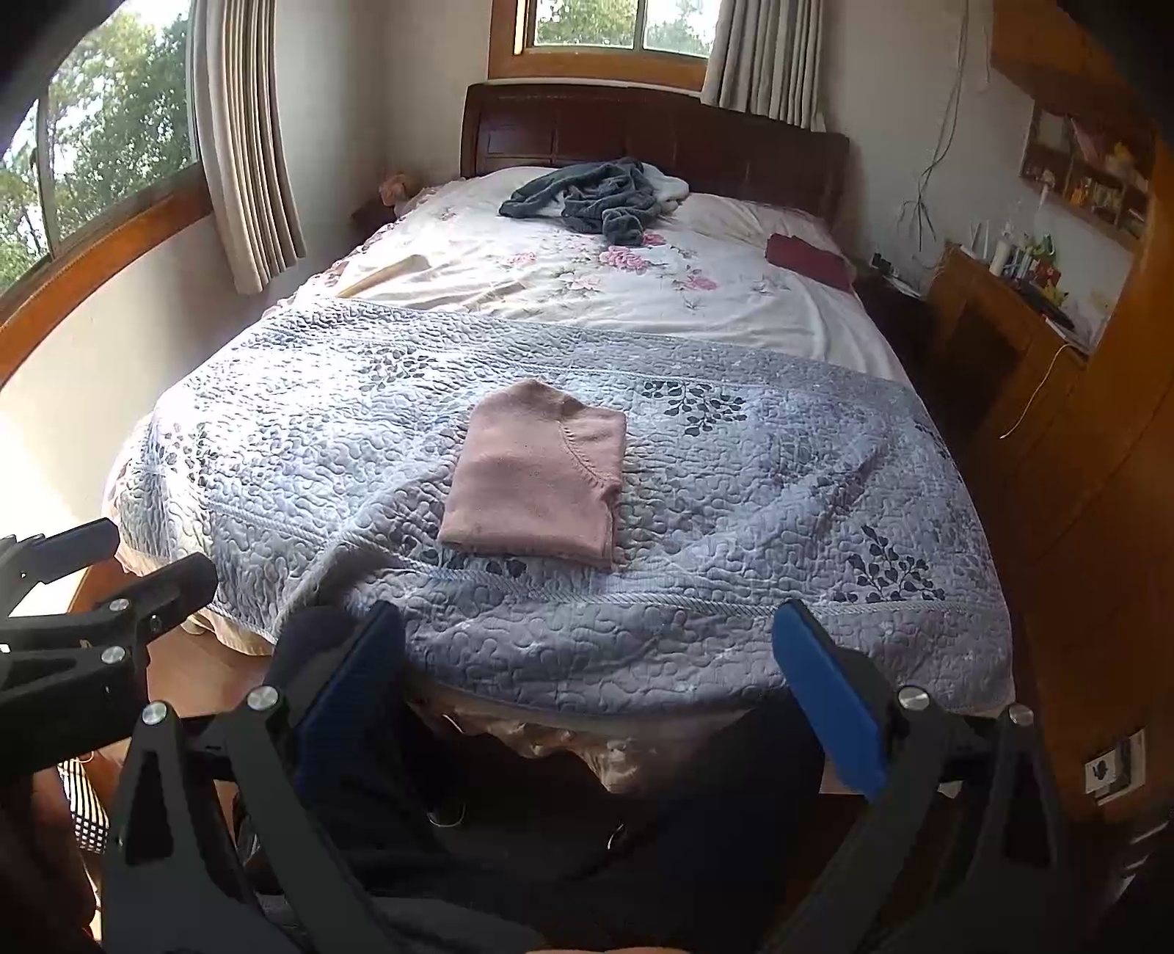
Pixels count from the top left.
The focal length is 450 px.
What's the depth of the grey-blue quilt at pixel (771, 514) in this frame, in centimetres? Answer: 60.4 cm
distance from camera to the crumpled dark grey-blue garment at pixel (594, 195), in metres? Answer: 1.413 m
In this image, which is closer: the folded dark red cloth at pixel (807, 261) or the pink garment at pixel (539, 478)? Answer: The pink garment
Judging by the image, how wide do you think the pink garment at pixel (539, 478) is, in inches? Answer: 8.8 in
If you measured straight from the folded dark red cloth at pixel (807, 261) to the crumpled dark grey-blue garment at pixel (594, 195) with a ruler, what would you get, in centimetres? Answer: 81.9 cm
